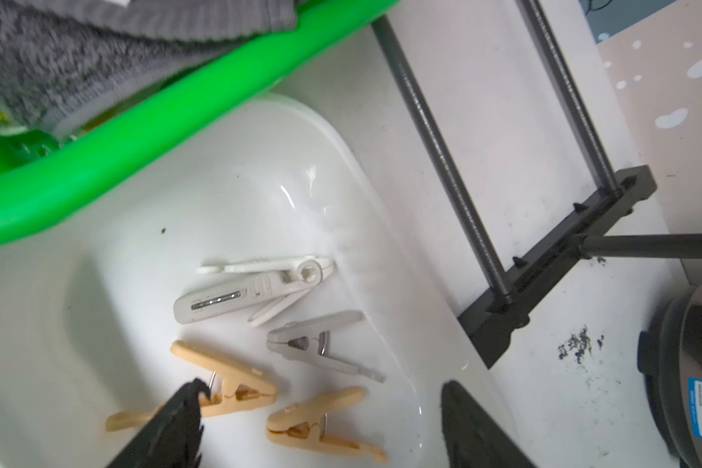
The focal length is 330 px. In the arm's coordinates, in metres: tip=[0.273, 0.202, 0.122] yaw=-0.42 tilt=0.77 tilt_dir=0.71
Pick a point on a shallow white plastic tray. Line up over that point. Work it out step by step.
Shallow white plastic tray: at (21, 327)
Where the gripper would land: (253, 342)
Gap right in the image ≈ -0.099 m
Gap up in the image ≈ 0.014 m
Image right, in the arm's axes = (cos(yaw), sin(yaw)) = (cos(-0.42), sin(-0.42)) = (0.913, -0.408)
Image up, in the arm's axes = (-sin(yaw), cos(yaw)) = (0.408, 0.913)
Move = gap right × image right + gap up × image up = -0.099 × (0.913, -0.408) + 0.014 × (0.408, 0.913) = (-0.085, 0.053) m
Target = tip + move = (0.273, 0.202) + (-0.085, 0.053) = (0.188, 0.255) m
Length of the move = √((-0.085)² + 0.053²) = 0.100 m
Lined up before the move (within 0.02 m)? 0.100 ≥ 0.02, so no
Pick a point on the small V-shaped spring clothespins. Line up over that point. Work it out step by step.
Small V-shaped spring clothespins: at (230, 298)
Where the gripper would land: (253, 342)
Gap right in the image ≈ -0.016 m
Gap up in the image ≈ 0.024 m
Image right, in the arm's axes = (cos(yaw), sin(yaw)) = (cos(-0.42), sin(-0.42)) = (0.913, -0.408)
Image up, in the arm's axes = (-sin(yaw), cos(yaw)) = (0.408, 0.913)
Move = gap right × image right + gap up × image up = -0.016 × (0.913, -0.408) + 0.024 × (0.408, 0.913) = (-0.005, 0.028) m
Target = tip + move = (0.273, 0.202) + (-0.005, 0.028) = (0.268, 0.230) m
Length of the move = √((-0.005)² + 0.028²) = 0.028 m
Lined up before the move (within 0.02 m)? 0.028 ≥ 0.02, so no
